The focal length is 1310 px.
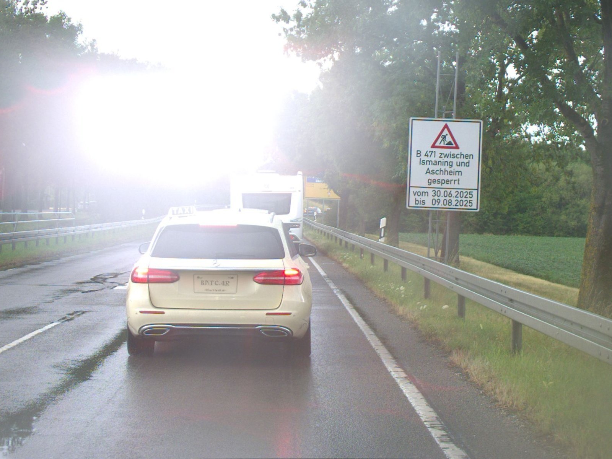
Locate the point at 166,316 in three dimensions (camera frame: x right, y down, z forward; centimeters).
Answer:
(-129, 80, 1209)

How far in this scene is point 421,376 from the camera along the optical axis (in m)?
12.1

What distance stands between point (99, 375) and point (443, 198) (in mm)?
24780

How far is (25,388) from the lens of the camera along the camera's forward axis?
11.2m

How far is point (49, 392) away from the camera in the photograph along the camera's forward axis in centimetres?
1097

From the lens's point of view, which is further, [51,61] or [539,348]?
[51,61]

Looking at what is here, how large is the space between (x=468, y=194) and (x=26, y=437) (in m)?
28.0

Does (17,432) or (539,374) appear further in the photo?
(539,374)

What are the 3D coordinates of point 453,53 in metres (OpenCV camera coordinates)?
(4.37, -5.19, 38.86)

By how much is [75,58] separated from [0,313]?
62.1 meters

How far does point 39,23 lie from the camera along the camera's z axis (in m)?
68.1

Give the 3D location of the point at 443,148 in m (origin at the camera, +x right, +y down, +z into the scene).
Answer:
(3.78, -2.21, 35.93)

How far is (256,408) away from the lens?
1005cm

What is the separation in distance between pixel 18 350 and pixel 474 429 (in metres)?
6.26

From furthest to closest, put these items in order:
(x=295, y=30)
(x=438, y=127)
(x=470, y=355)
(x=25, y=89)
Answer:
(x=25, y=89), (x=295, y=30), (x=438, y=127), (x=470, y=355)

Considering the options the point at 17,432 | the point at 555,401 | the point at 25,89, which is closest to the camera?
the point at 17,432

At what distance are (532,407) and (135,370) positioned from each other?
13.4ft

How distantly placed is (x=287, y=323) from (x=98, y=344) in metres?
3.16

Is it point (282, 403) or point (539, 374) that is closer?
point (282, 403)

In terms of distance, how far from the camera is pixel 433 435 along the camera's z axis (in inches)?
344

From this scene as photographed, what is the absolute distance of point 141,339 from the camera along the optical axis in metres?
12.8

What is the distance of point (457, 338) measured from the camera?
14684 millimetres

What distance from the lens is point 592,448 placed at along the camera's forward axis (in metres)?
8.03
